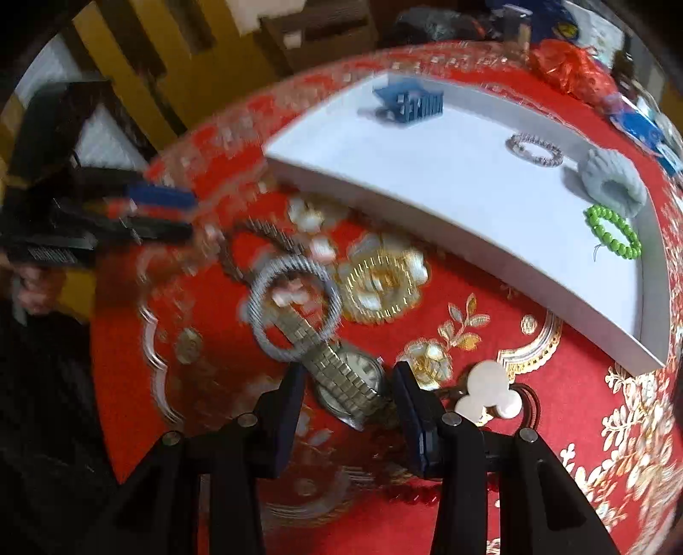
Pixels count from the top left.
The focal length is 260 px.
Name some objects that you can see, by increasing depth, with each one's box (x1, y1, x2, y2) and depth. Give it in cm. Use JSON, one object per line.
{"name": "white mouse-shaped hair tie", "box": [455, 360, 522, 423], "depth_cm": 11.4}
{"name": "gold wristwatch", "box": [275, 306, 388, 430], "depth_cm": 12.0}
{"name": "blue plastic hair clip", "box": [127, 182, 197, 210], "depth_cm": 14.5}
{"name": "gold bangle", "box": [341, 251, 419, 324], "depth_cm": 15.4}
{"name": "white shallow box", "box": [263, 73, 671, 375], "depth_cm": 17.4}

